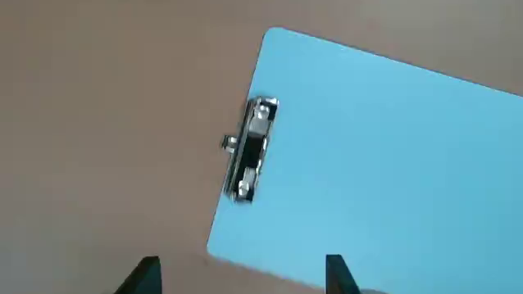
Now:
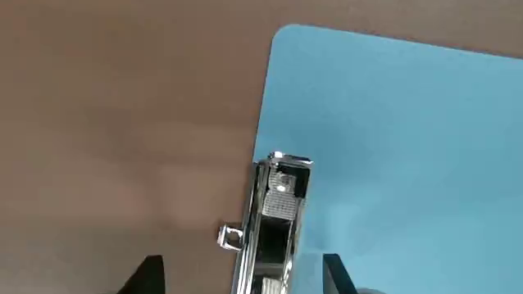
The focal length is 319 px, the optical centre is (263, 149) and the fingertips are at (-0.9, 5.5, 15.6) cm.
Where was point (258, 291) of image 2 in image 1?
[241, 175]
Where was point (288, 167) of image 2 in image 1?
[266, 102]
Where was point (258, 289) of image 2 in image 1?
[240, 177]
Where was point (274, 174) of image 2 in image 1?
[257, 107]
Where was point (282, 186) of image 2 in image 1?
[261, 114]
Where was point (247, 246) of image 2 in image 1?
[238, 147]
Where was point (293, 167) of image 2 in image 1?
[268, 103]
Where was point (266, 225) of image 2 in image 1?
[250, 138]
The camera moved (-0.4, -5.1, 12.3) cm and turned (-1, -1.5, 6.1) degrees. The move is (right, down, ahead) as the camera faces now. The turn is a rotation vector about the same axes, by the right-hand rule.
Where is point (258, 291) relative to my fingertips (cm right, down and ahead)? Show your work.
Match in image 1: (241, 175)
Lens distortion: small
Corrected for the turn = (241, 175) rotated by (1, 1.5, -6.1) degrees = (252, 171)
Shift in y = 171 - 291 = -120 px
Pixels from centre = 171 - 149 = 22 px
Depth = (focal length * move down - pixels from centre * move ahead) / shift = (319 * (-5.1) - 22 * 12.3) / (-120) = (-1626.9 - 270.6) / (-120) = -1897.5 / (-120) = 15.8 cm
Right of the camera = (x - centre x) * depth / focal length = (258 - 263) * 15.8 / 319 = -0.2 cm
Down from the camera = (y - centre y) * depth / focal length = (291 - 149) * 15.8 / 319 = 7.0 cm
Offset = (right, down, depth) - fingertips = (-0.2, 7.0, 15.8) - (-0.9, 5.5, 15.6) = (0.7, 1.5, 0.2) cm
Would closing now pinch that exact spot? maybe
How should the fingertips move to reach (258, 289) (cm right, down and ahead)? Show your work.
Match in image 1: (240, 177)
Lens distortion: small
Corrected for the turn = (240, 177) rotated by (1, 1.5, -6.1) degrees = (251, 173)
Shift in y = 173 - 289 = -116 px
Pixels from centre = 173 - 149 = 24 px
Depth = (focal length * move down - pixels from centre * move ahead) / shift = (319 * (-5.1) - 24 * 12.3) / (-116) = (-1626.9 - 295.2) / (-116) = -1922.1 / (-116) = 16.6 cm
Right of the camera = (x - centre x) * depth / focal length = (258 - 263) * 16.6 / 319 = -0.3 cm
Down from the camera = (y - centre y) * depth / focal length = (289 - 149) * 16.6 / 319 = 7.3 cm
Offset = (right, down, depth) - fingertips = (-0.3, 7.3, 16.6) - (-0.9, 5.5, 15.6) = (0.6, 1.8, 1.0) cm
Would closing now pinch that exact spot? no
